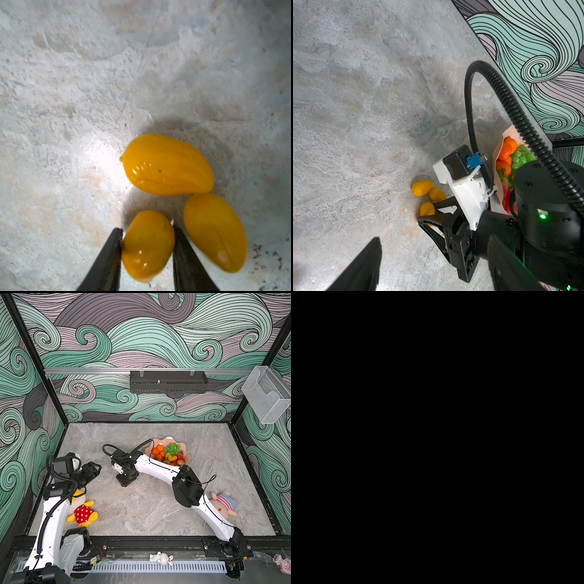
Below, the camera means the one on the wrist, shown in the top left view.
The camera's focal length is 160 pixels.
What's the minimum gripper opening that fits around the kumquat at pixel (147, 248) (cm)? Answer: 2.4 centimetres
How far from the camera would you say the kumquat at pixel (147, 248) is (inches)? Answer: 3.0 inches
